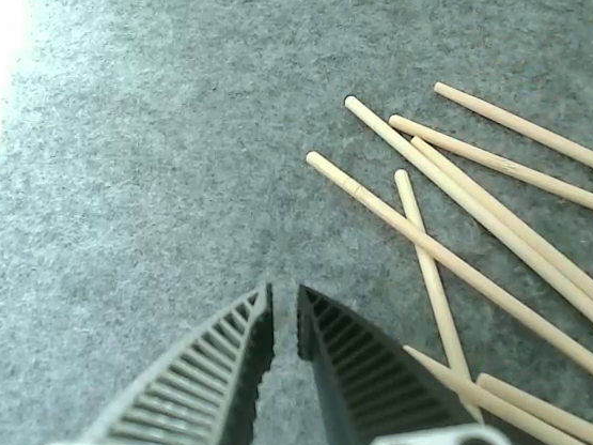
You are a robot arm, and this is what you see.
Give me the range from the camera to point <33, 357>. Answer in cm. 18.0 cm
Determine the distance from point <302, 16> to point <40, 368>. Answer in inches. 7.6 in
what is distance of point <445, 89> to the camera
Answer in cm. 21.5 cm
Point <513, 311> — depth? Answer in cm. 16.9 cm
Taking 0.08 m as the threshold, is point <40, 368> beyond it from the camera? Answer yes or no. yes
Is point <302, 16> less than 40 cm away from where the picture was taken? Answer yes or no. yes
